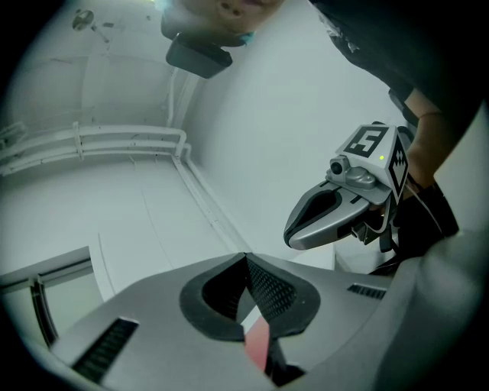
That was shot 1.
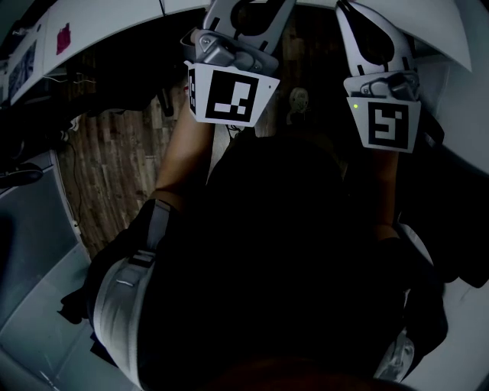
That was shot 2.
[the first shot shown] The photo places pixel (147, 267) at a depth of 24 inches.
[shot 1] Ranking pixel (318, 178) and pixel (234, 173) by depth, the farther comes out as pixel (234, 173).
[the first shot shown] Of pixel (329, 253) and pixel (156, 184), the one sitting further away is pixel (156, 184).
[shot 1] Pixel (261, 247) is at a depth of 45 inches.
